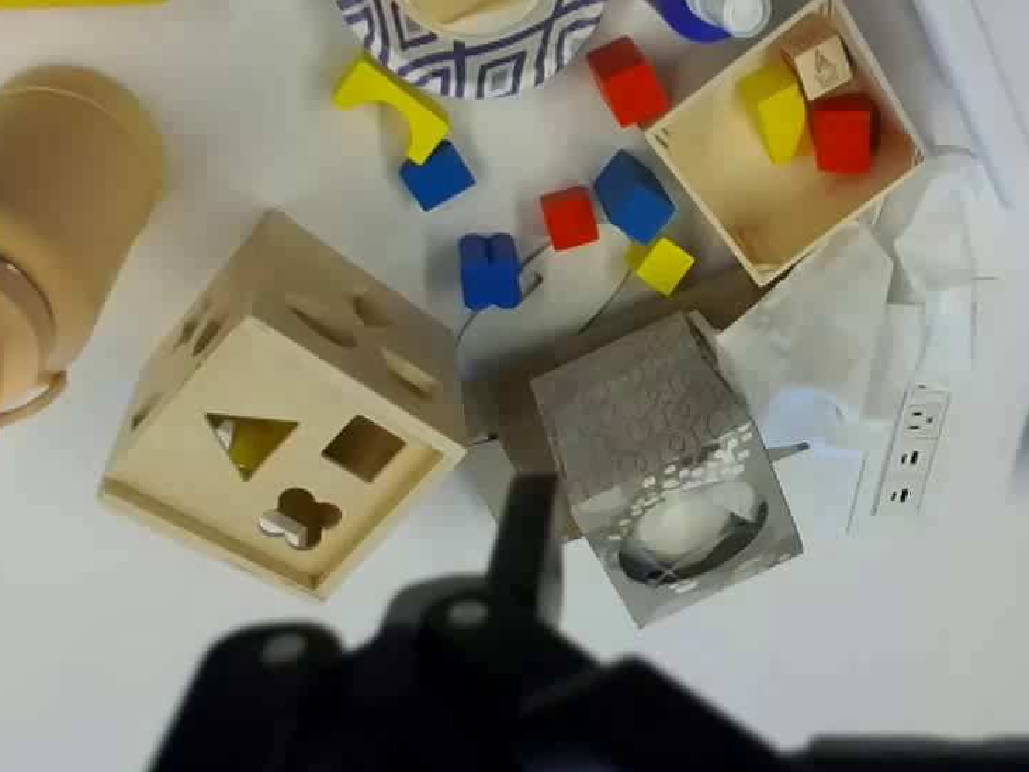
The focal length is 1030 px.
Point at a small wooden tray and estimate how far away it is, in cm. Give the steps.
Position in the image: (775, 207)
Opposite edges: (701, 210), (881, 73)
Span in pixels = sqrt((881 - 701)**2 + (210 - 73)**2) = 226 px
Physical span ~ 14.0 cm
Distance from the camera = focal length * physical span / span in pixels = 1030 * 14.0 / 226 = 63.8 cm
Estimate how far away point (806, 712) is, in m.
1.00
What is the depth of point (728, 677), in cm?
95.0
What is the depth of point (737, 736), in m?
0.09
